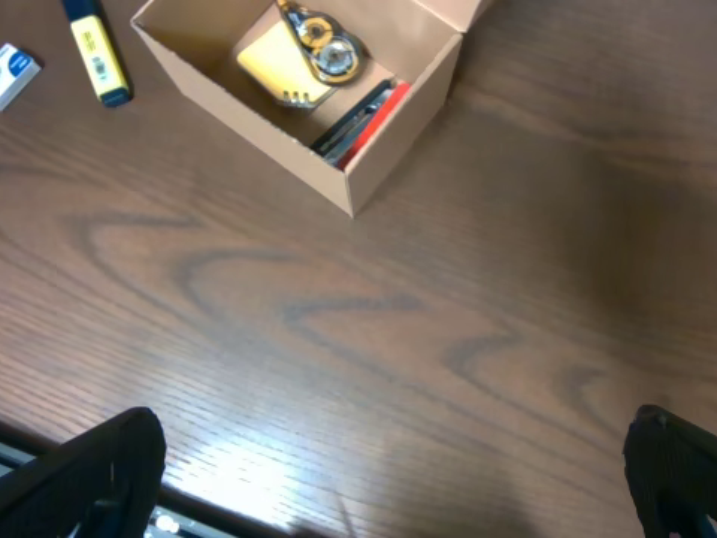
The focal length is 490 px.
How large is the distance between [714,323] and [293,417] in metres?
0.357

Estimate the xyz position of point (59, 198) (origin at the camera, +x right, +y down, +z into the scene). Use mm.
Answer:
(-253, -60, 424)

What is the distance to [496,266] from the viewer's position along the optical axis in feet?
1.317

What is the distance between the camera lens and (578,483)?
1.212 ft

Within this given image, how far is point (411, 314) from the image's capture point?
1.302 feet

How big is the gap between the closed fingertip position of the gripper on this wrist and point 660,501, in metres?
0.049

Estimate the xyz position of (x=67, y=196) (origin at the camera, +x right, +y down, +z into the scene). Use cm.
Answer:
(-24.6, -6.2, 42.4)

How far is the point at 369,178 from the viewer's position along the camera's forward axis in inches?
14.78

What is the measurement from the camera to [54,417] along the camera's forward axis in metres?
0.392

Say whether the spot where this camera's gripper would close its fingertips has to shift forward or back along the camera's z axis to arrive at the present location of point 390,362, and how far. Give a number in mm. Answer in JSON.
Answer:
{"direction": "forward", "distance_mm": 296}

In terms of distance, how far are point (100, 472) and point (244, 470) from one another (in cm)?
32.7

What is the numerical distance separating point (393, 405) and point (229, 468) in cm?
13.6

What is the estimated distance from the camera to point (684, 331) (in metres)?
0.387

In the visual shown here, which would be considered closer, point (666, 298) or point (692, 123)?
point (666, 298)

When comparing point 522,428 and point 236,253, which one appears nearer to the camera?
point 522,428

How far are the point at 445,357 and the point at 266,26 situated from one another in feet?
1.103

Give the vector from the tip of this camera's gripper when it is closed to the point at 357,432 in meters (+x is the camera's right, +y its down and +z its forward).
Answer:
(-0.005, 0.094, 0.287)

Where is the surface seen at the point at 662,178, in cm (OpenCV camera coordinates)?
(26.9, -8.0, 41.0)

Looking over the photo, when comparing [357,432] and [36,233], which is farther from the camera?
[36,233]

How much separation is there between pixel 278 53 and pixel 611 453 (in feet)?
1.417

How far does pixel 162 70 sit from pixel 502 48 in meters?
0.309

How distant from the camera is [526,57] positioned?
1.426 ft

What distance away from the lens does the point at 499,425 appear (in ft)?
1.244

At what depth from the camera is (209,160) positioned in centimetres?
42.6

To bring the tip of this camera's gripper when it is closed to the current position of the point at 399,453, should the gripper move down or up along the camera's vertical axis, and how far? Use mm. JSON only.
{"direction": "down", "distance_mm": 110}
